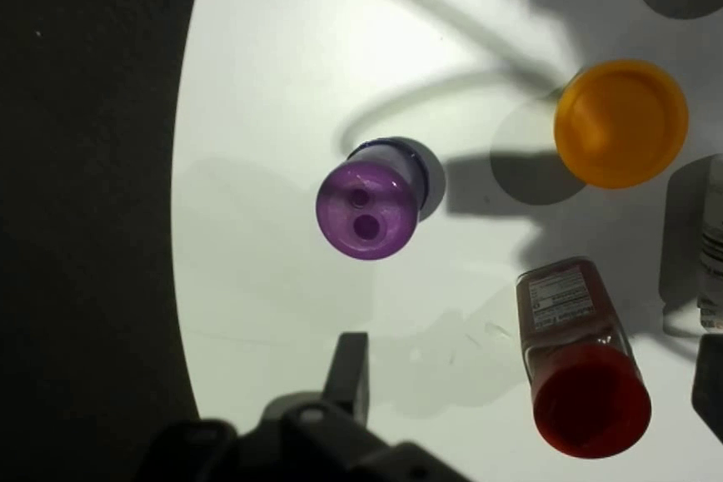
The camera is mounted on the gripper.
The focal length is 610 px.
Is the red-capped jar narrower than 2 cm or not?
no
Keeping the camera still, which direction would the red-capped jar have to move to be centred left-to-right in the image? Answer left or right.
left
